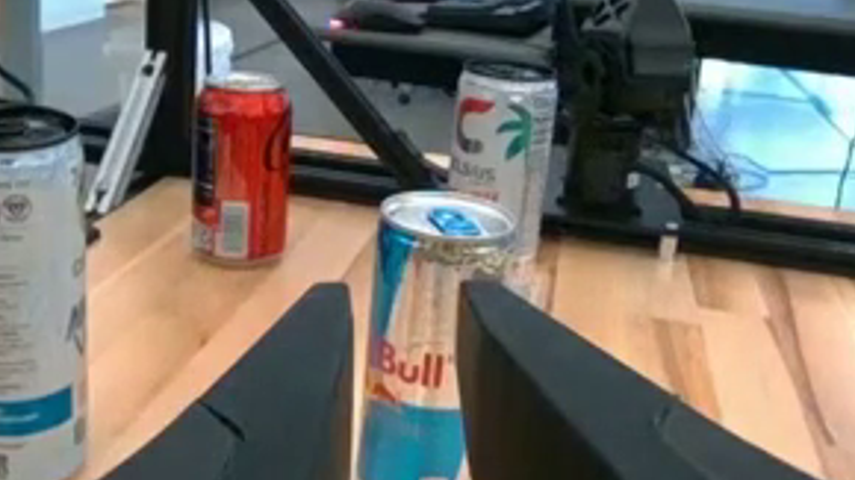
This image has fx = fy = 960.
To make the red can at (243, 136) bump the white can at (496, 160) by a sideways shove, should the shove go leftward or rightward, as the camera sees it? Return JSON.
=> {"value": "rightward"}
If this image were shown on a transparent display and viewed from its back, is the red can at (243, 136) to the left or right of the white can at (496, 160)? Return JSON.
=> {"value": "right"}
